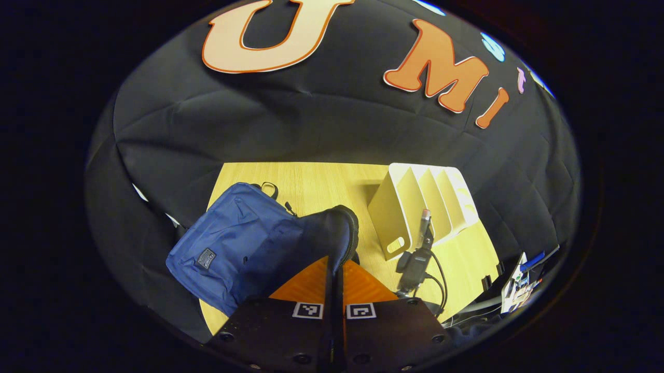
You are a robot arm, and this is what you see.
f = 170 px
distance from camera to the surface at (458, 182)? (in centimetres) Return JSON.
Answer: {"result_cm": 47.7}
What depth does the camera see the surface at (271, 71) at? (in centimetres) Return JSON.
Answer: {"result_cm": 25.8}
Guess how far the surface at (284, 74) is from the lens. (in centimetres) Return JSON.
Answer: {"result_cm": 27.5}
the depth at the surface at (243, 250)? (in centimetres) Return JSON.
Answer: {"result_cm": 27.9}
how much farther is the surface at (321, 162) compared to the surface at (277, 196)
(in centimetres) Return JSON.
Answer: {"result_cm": 11.7}
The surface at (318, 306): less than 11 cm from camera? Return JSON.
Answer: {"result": true}
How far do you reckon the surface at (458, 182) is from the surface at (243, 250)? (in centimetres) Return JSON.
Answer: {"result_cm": 69.2}
